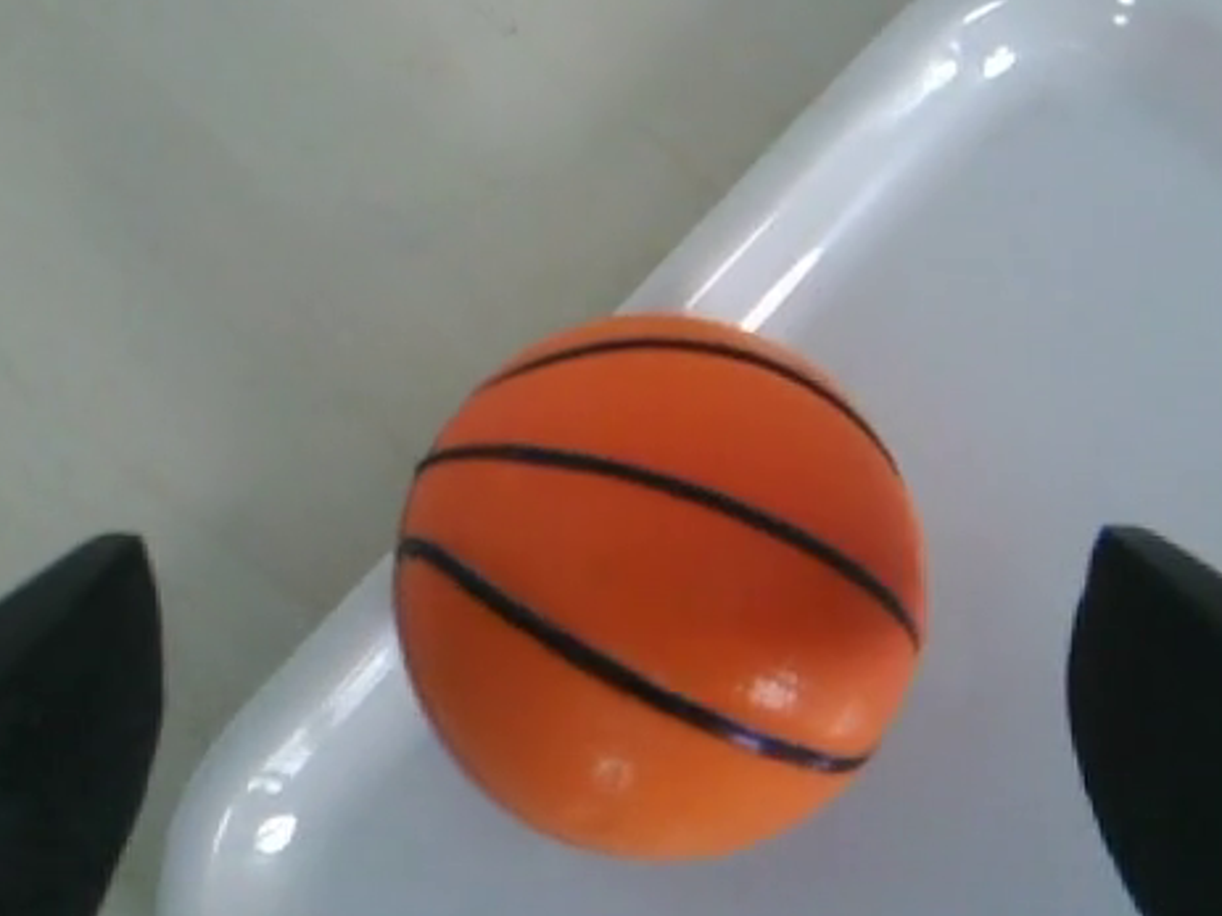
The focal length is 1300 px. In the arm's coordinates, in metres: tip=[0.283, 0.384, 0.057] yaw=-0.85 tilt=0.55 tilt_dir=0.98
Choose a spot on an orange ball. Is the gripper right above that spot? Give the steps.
Orange ball: pixel (661, 584)
Where the gripper would land: (620, 621)
Gap right in the image ≈ 0.003 m
Gap up in the image ≈ 0.004 m
Image right, in the arm's axes = (cos(yaw), sin(yaw)) = (cos(-0.85), sin(-0.85)) = (0.660, -0.751)
Image up, in the arm's axes = (-sin(yaw), cos(yaw)) = (0.751, 0.660)
Move = gap right × image right + gap up × image up = 0.003 × (0.660, -0.751) + 0.004 × (0.751, 0.660) = (0.005, 0.000) m
Target = tip + move = (0.283, 0.384) + (0.005, 0.000) = (0.288, 0.384) m
Length of the move = √(0.005² + 0.000²) = 0.005 m
Lined up (within 0.02 m)? 0.005 < 0.02, so yes
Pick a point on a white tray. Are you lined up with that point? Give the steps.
White tray: pixel (1157, 283)
Where the gripper would land: (620, 621)
Gap right in the image ≈ 0.067 m
Gap up in the image ≈ 0.045 m
Image right, in the arm's axes = (cos(yaw), sin(yaw)) = (cos(-0.85), sin(-0.85)) = (0.660, -0.751)
Image up, in the arm's axes = (-sin(yaw), cos(yaw)) = (0.751, 0.660)
Move = gap right × image right + gap up × image up = 0.067 × (0.660, -0.751) + 0.045 × (0.751, 0.660) = (0.078, -0.021) m
Target = tip + move = (0.283, 0.384) + (0.078, -0.021) = (0.361, 0.363) m
Length of the move = √(0.078² + (-0.021)²) = 0.081 m
Lined up (within 0.02 m)? 0.081 ≥ 0.02, so no
